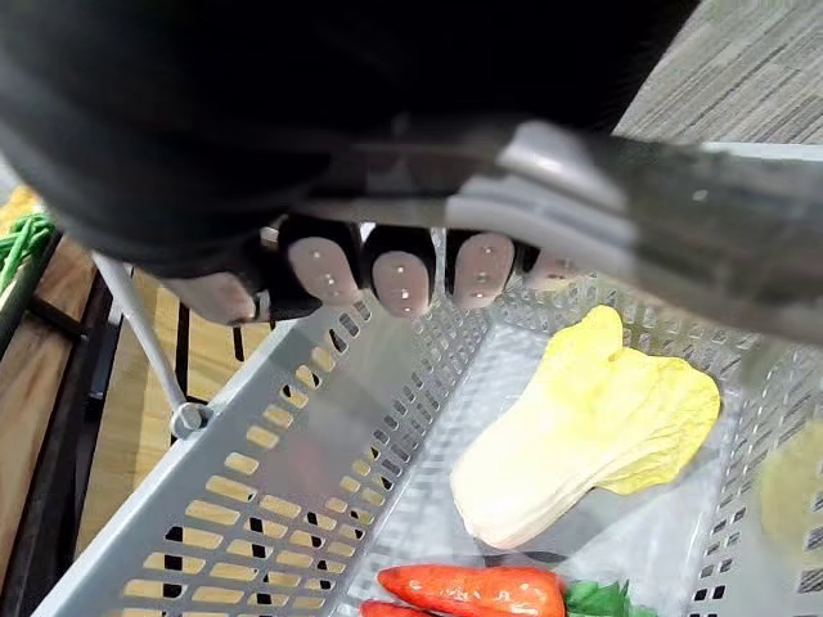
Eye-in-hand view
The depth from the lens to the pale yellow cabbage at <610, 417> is 249 mm.
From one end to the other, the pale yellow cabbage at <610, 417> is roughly 157 mm.
